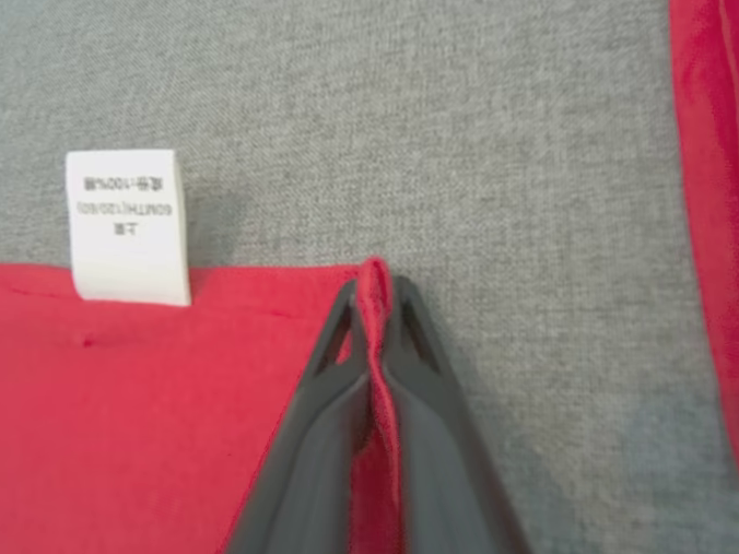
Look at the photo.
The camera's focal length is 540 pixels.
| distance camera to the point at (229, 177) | 12.0 centimetres |
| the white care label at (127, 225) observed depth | 10.2 centimetres |
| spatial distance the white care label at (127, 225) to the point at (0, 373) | 5.5 centimetres |
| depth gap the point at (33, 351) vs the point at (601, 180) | 3.1 centimetres |
